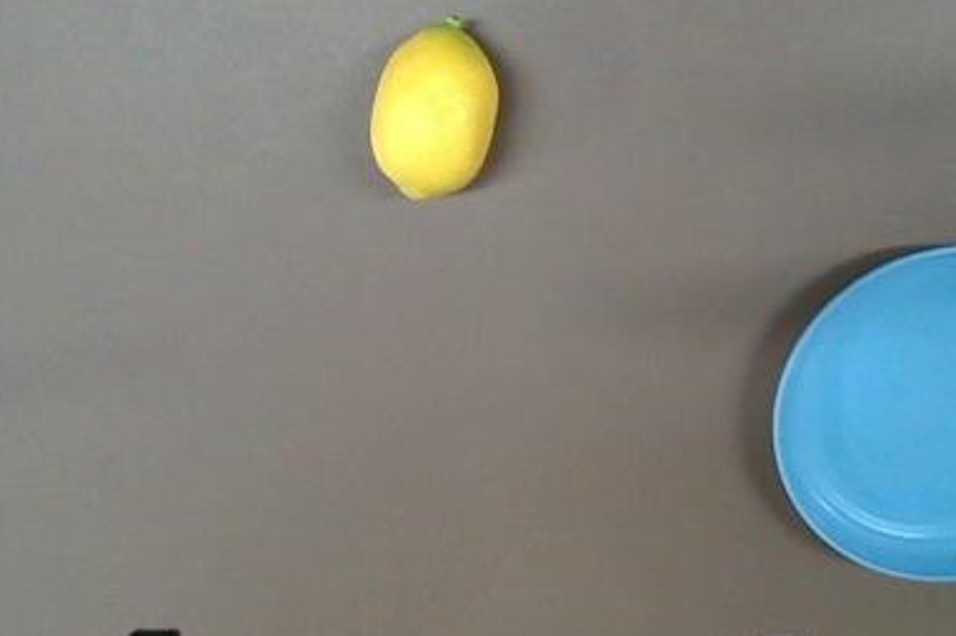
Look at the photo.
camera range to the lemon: 19 inches.
